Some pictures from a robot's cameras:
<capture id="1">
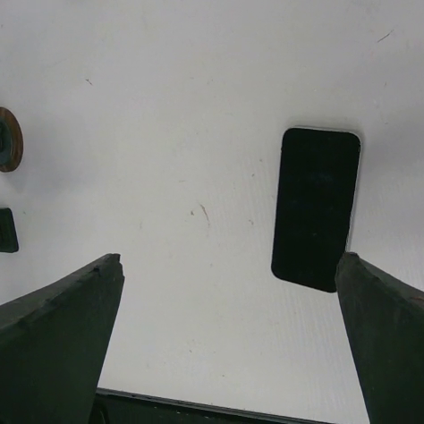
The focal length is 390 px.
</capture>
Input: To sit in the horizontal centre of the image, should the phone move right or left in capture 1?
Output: left
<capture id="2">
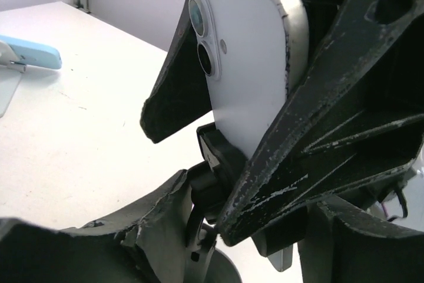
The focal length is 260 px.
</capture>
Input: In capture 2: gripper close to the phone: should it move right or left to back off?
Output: right
